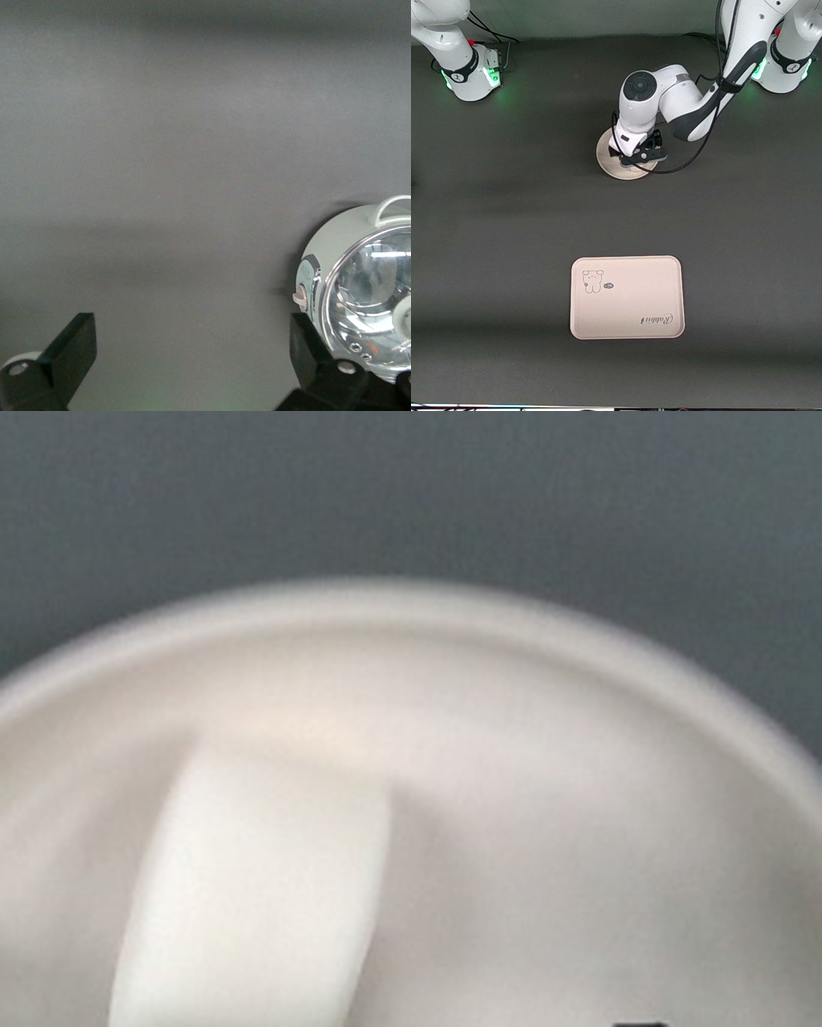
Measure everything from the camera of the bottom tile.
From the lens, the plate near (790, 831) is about 195 mm away.
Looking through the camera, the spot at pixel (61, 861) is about 198 mm away.
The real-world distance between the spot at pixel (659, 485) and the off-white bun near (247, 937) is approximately 101 mm.
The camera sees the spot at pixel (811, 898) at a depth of 198 mm.
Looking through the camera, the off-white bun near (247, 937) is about 186 mm away.
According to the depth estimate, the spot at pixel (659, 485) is 199 mm from the camera.
